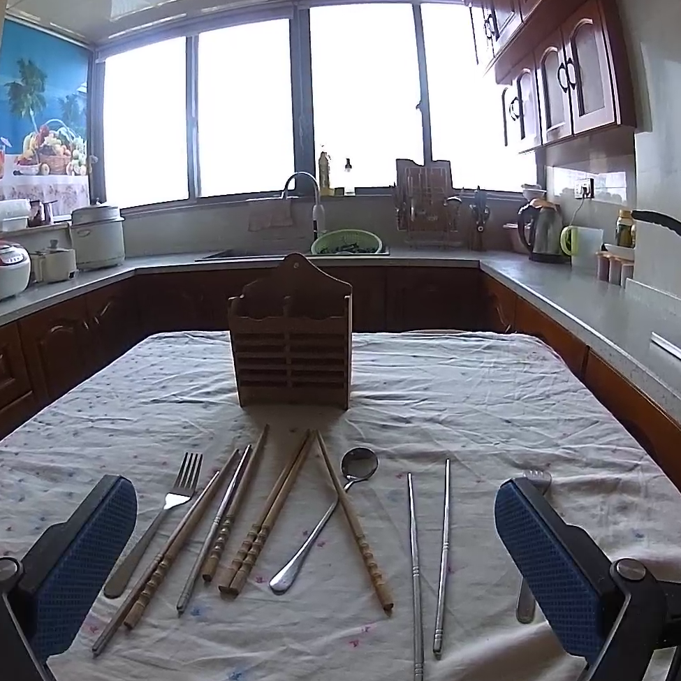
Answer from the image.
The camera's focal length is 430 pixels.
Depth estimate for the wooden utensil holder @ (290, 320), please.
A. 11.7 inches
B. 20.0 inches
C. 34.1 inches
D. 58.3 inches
B.
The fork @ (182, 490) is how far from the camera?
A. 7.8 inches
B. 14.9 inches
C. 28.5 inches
B.
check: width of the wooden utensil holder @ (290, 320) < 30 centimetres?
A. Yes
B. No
A.
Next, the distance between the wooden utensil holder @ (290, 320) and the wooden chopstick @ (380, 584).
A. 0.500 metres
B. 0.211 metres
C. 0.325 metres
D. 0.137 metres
C.
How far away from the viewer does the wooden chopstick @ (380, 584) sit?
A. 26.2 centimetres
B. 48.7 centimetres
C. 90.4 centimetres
A.
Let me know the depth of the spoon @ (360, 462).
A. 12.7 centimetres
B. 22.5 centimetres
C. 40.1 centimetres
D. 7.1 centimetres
C.
